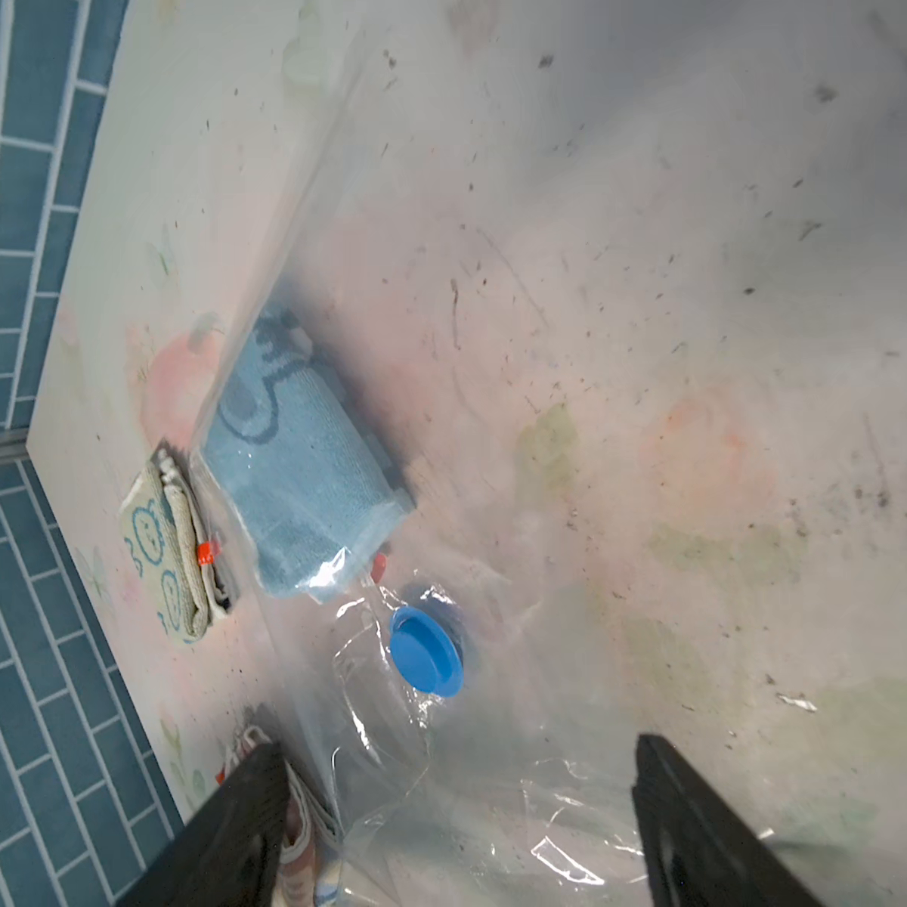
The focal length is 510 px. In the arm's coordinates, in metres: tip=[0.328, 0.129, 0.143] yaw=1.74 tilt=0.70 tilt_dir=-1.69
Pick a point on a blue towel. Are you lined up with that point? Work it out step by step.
Blue towel: at (291, 461)
Where the gripper would land if it went straight down: (670, 533)
Gap right in the image ≈ -0.182 m
Gap up in the image ≈ 0.003 m
Image right, in the arm's axes = (cos(yaw), sin(yaw)) = (cos(1.74), sin(1.74)) = (-0.168, 0.986)
Image up, in the arm's axes = (-sin(yaw), cos(yaw)) = (-0.986, -0.168)
Move = gap right × image right + gap up × image up = -0.182 × (-0.168, 0.986) + 0.003 × (-0.986, -0.168) = (0.028, -0.180) m
New position = tip + move = (0.328, 0.129) + (0.028, -0.180) = (0.356, -0.051) m
Length of the move = √(0.028² + (-0.180)²) = 0.182 m
Lined up (within 0.02 m)? 0.182 ≥ 0.02, so no
